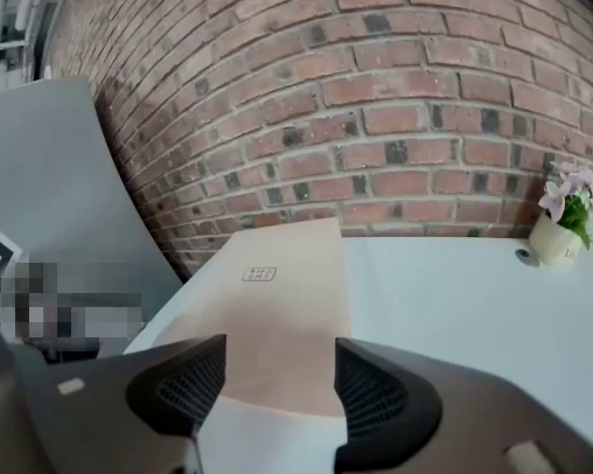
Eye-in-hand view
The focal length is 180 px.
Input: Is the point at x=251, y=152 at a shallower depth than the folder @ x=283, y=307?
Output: no
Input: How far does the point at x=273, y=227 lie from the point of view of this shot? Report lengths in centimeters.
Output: 36.9 centimeters
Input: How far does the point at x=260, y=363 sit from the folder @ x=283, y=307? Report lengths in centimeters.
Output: 6.4 centimeters
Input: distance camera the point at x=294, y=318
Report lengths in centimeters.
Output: 16.7 centimeters
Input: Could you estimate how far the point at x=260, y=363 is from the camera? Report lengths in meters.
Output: 0.129 meters
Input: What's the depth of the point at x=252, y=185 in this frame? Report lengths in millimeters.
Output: 397 millimeters
